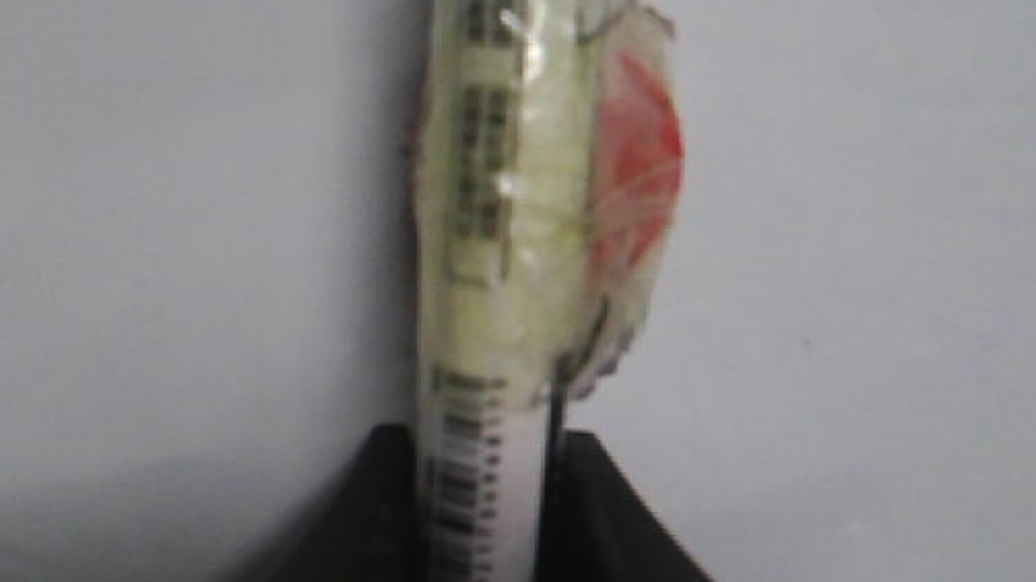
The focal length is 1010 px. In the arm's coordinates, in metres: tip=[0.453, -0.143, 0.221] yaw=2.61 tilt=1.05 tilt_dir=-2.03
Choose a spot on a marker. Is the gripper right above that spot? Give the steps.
Marker: at (490, 176)
Where the gripper would land: (476, 505)
Offset right in the image: about 0.005 m
Offset up in the image: about 0.007 m
Image right, in the arm's axes = (cos(yaw), sin(yaw)) = (cos(2.61), sin(2.61)) = (-0.862, 0.507)
Image up, in the arm's axes = (-sin(yaw), cos(yaw)) = (-0.507, -0.862)
Move = offset right * image right + offset up * image up = 0.005 * (-0.862, 0.507) + 0.007 * (-0.507, -0.862) = (-0.008, -0.003) m
Target = tip + move = (0.453, -0.143) + (-0.008, -0.003) = (0.445, -0.146) m
Distance to move = sqrt((-0.008)^2 + (-0.003)^2) = 0.009 m
Lined up (within 0.02 m)? 0.009 < 0.02, so yes
